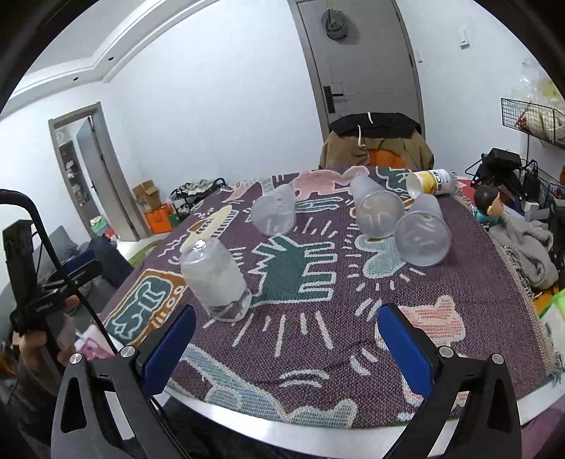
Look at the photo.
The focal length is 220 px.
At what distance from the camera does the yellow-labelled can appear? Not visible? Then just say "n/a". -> approx. 40 cm
